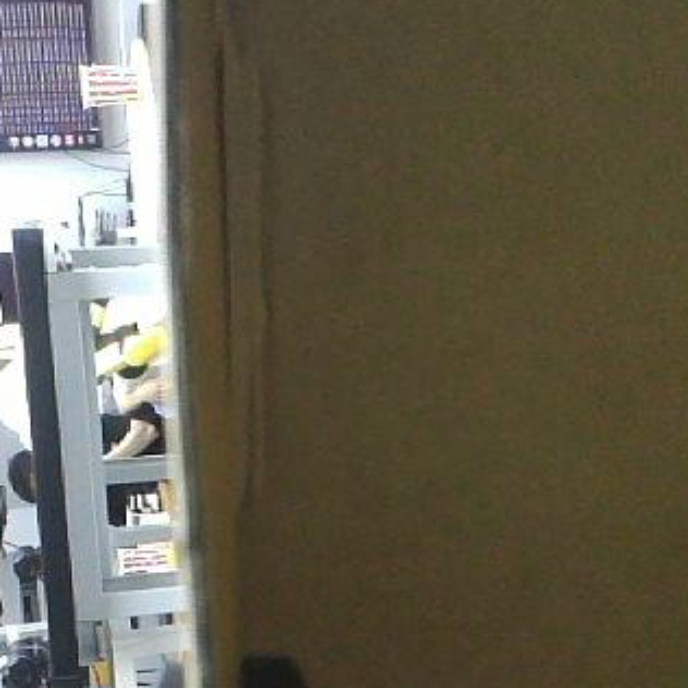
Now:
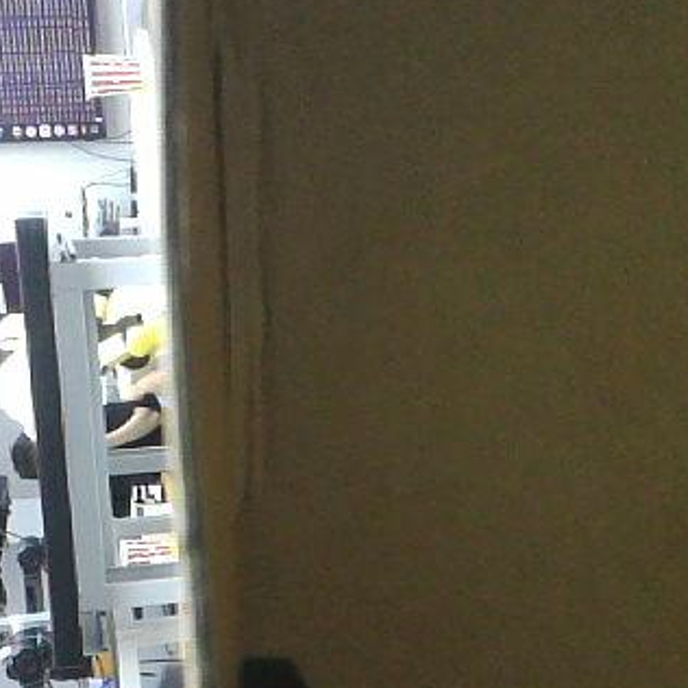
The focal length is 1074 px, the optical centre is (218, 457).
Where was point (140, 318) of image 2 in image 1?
[136, 328]
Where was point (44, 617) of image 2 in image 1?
[41, 626]
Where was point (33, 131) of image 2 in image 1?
[30, 141]
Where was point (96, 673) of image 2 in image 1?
[93, 683]
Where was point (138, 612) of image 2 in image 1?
[134, 622]
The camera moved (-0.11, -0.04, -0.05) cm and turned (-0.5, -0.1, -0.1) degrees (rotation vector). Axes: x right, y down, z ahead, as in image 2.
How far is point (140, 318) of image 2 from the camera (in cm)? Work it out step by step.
Match in image 1: (136, 328)
Lens distortion: small
Corrected for the turn = (136, 328) rotated by (0.5, 0.1, 0.1) degrees = (138, 318)
Parallax in x = 138 − 140 = -2 px, too small to triangulate
Depth ≈ 322.3 cm
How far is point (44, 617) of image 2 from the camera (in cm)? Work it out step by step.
Match in image 1: (41, 626)
Lens distortion: small
Corrected for the turn = (41, 626) rotated by (0.5, 0.1, 0.1) degrees = (43, 616)
Parallax in x = 43 − 44 = -1 px, too small to triangulate
Depth ≈ 206.0 cm
